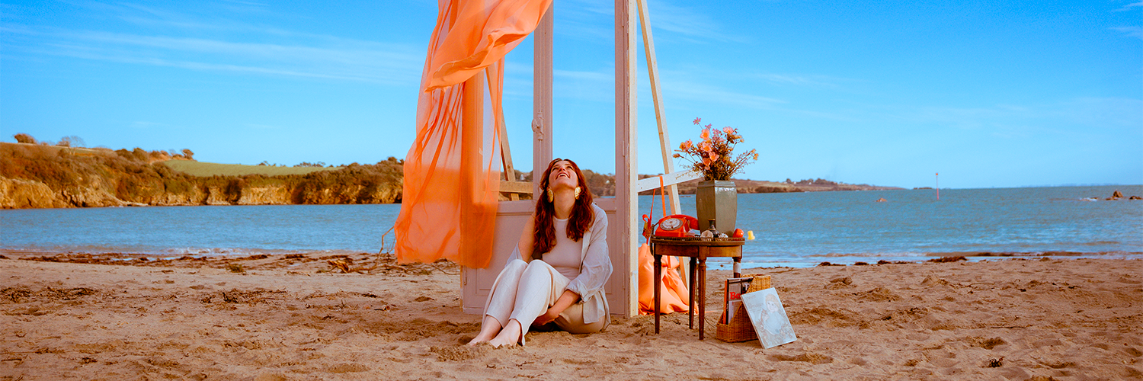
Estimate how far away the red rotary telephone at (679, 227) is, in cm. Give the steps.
Opposite edges: (655, 228), (699, 229)
Actual size across the line of sight ≈ 23.7 cm
Size in pixels = √((699 − 655)² + (229 − 228)²) = 44 px
Focal length ≈ 620 px
Depth = focal length × actual size / size in pixels = 620 × 23.7 / 44 = 334.0 cm
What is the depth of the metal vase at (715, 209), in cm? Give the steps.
Opposite edges: (730, 180), (730, 237)
Actual size across the line of sight ≈ 29.9 cm
Size in pixels = 237 − 180 = 57 px
Depth = focal length × actual size / size in pixels = 620 × 29.9 / 57 = 325.2 cm
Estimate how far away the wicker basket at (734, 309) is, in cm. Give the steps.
Opposite edges: (750, 274), (736, 342)
Actual size across the line of sight ≈ 34.9 cm
Size in pixels = √((750 − 736)² + (342 − 274)²) = 69 px
Depth = focal length × actual size / size in pixels = 620 × 34.9 / 69 = 313.6 cm
